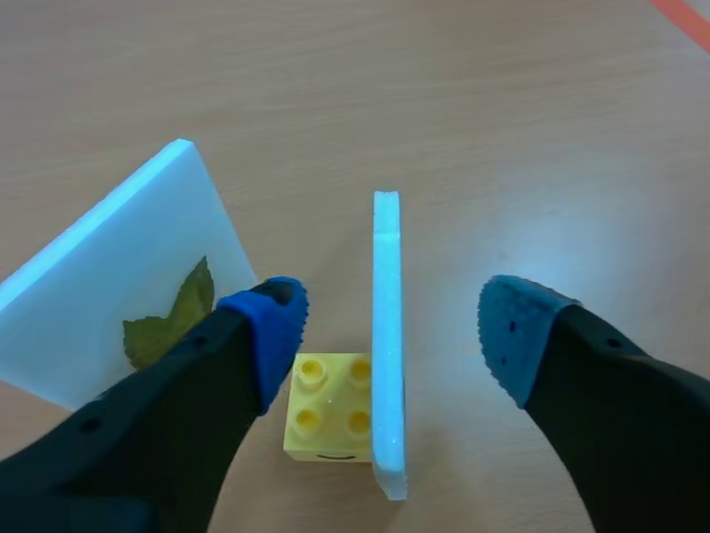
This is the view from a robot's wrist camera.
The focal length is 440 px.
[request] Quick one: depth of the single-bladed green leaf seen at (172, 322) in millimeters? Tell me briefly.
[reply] About 123mm.
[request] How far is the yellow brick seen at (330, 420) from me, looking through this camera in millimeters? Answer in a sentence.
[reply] I'd estimate 136mm.
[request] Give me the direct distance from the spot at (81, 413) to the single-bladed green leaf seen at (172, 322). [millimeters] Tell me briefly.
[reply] Roughly 50mm.
